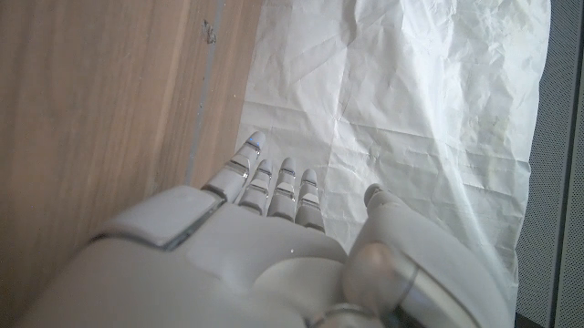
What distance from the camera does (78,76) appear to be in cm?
10.5

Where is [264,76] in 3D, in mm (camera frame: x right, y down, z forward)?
(-83, -233, 536)

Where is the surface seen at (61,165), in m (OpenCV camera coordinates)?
(-0.121, -0.003, 0.105)

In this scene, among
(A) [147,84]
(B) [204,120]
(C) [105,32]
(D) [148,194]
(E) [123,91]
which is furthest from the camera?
(B) [204,120]

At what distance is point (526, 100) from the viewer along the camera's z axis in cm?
59.0

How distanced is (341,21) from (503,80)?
50.0cm

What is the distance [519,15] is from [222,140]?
92.3cm

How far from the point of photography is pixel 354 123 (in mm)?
559

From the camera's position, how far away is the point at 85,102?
112 mm

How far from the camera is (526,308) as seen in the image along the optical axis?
1.080 m

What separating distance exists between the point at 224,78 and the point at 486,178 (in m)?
0.751

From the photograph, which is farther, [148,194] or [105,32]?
[148,194]

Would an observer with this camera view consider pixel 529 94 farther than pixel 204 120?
Yes

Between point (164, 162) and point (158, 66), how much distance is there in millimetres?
82

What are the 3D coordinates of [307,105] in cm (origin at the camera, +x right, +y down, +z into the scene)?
(3.0, -16.3, 54.2)

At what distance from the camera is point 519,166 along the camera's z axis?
0.586m

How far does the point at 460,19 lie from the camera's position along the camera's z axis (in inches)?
23.68

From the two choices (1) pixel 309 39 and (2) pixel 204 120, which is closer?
(2) pixel 204 120

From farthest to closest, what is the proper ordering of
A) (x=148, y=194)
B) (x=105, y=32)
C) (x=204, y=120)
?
(x=204, y=120)
(x=148, y=194)
(x=105, y=32)

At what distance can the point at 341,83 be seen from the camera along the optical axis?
0.552m

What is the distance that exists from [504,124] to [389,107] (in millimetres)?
357

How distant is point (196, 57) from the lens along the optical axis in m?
0.232

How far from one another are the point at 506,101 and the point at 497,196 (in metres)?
0.257
